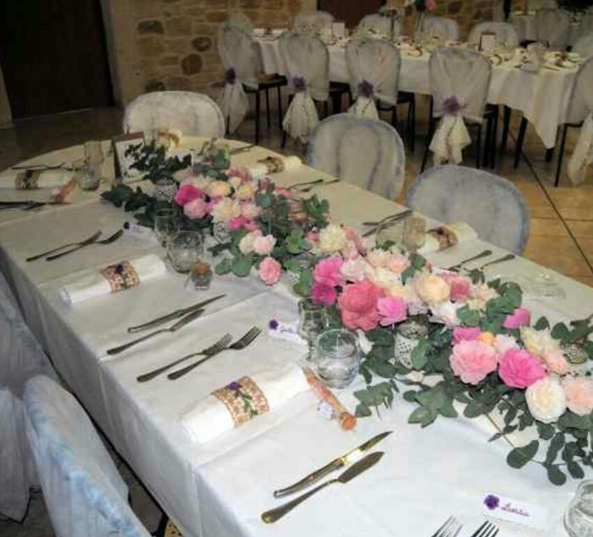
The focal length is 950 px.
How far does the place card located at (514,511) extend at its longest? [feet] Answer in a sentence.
I'd say 0.3 feet.

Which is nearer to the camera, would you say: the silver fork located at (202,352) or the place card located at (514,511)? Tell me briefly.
The place card, by the look of it.

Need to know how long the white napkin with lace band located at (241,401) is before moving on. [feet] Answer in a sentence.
That's around 0.6 feet.

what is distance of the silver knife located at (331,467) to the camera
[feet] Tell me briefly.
4.3 feet.

